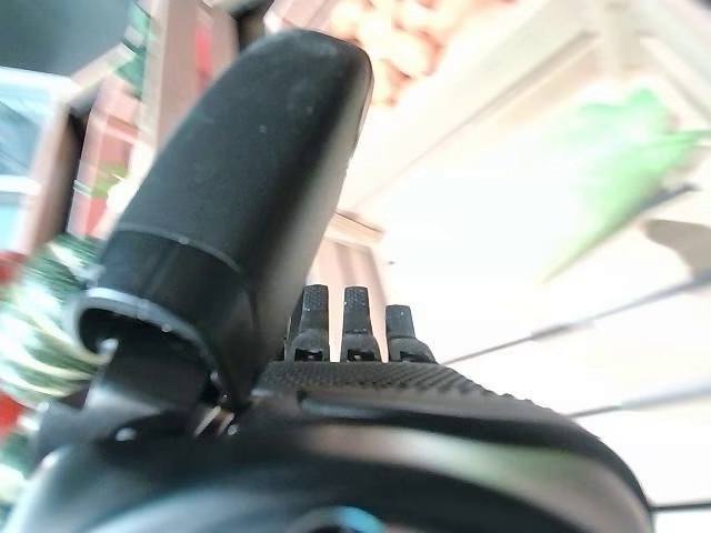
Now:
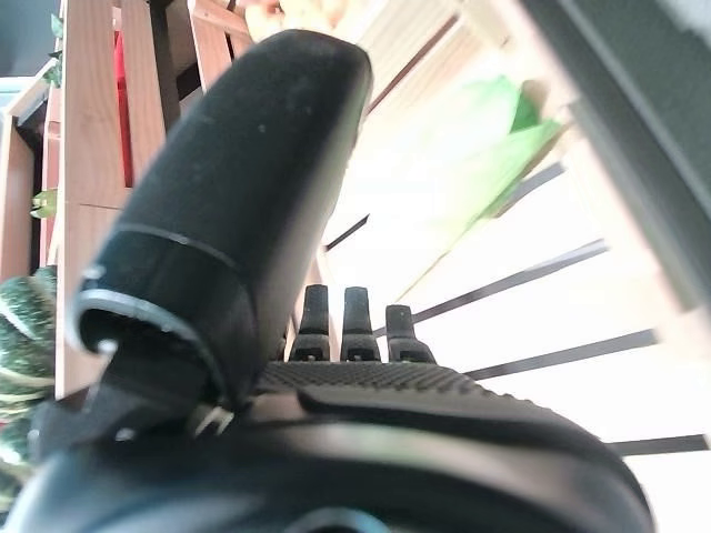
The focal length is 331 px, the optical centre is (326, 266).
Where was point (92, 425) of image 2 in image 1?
on the gripper
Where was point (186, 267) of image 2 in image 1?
on the gripper
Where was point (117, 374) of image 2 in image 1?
on the gripper
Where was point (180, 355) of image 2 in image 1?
on the gripper
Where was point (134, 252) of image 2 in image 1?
on the gripper
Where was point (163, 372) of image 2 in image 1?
on the gripper
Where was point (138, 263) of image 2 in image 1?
on the gripper
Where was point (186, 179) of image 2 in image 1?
on the gripper
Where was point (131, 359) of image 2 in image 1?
on the gripper
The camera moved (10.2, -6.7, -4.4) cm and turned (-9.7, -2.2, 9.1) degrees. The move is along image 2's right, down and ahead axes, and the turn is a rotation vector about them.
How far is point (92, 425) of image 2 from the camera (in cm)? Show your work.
In image 1: it moves with the camera, so can't triangulate
Estimated depth ≈ 4.9 cm
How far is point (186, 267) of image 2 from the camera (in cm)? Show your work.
In image 1: it moves with the camera, so can't triangulate
Estimated depth ≈ 5.1 cm
